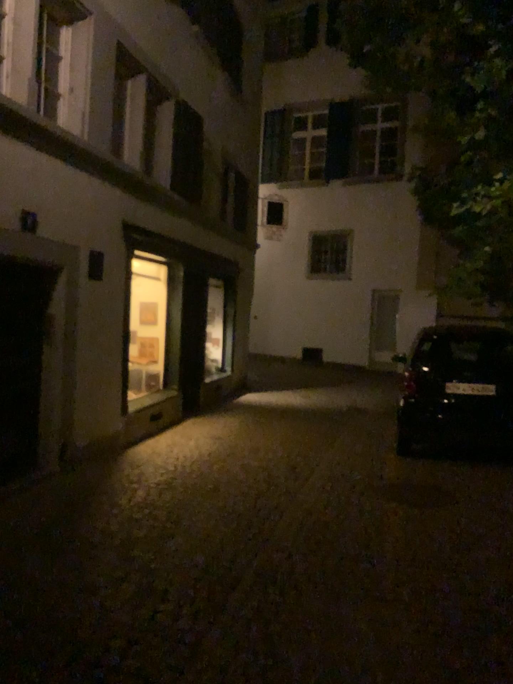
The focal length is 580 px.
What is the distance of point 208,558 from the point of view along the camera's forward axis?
3719 millimetres

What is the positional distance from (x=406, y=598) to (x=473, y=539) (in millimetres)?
1105

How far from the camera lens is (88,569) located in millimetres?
3443

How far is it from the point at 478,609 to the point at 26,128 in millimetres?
4487

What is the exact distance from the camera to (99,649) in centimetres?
265

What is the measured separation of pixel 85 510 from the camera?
4359 millimetres

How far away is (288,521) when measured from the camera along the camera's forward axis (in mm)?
4477

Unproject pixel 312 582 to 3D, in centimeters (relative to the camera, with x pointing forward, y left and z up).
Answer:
(345, -34, -149)

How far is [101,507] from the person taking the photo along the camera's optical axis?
4.44m

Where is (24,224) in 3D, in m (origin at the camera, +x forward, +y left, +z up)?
(4.40, 1.77, 0.84)

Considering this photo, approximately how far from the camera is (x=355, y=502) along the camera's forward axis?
492cm

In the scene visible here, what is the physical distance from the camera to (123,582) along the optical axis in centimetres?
331

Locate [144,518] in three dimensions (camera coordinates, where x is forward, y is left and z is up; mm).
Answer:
(4309, 832, -1376)

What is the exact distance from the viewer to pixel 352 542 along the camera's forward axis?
4.07m
